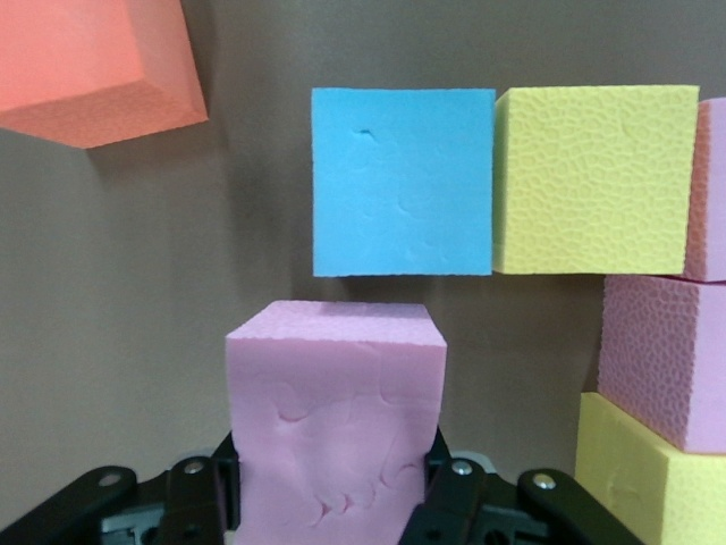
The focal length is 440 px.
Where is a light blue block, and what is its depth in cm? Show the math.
Location: (402, 158)
Endpoints: (403, 91), (403, 274)
Size in pixels = 274 - 91 = 183 px
Actual size ≈ 5.7 cm
Distance = focal length × actual size / size in pixels = 440 × 5.7 / 183 = 13.7 cm
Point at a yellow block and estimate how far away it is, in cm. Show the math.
Location: (593, 159)
Endpoints: (495, 179), (690, 179)
Size in pixels = 690 - 495 = 195 px
Actual size ≈ 6.1 cm
Distance = focal length × actual size / size in pixels = 440 × 6.1 / 195 = 13.8 cm
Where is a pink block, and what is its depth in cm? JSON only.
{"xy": [96, 73], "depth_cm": 13.7}
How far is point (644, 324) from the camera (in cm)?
17.5
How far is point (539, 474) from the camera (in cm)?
11.0
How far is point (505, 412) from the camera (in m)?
0.21
